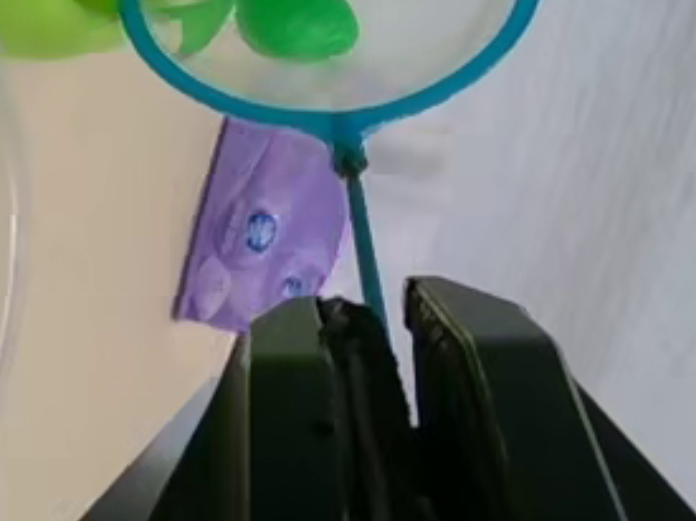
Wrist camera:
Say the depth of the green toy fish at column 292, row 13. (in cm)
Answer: The depth is 17.8 cm.
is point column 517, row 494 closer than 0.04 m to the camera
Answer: No
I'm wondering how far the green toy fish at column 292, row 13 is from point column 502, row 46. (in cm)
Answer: Around 4.1 cm.
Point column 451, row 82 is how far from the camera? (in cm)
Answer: 18.4 cm from the camera.
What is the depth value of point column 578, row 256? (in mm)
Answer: Around 669 mm.
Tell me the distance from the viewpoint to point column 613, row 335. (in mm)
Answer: 677 mm or so.
